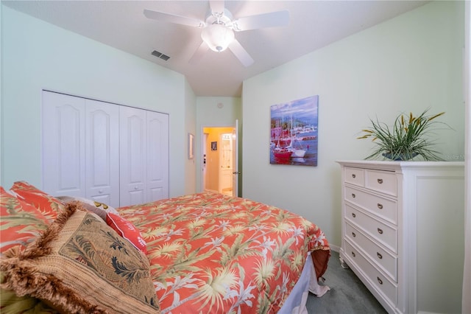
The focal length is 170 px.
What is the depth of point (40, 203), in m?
0.77
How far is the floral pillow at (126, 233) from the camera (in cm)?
92.6
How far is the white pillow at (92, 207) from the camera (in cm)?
103.4
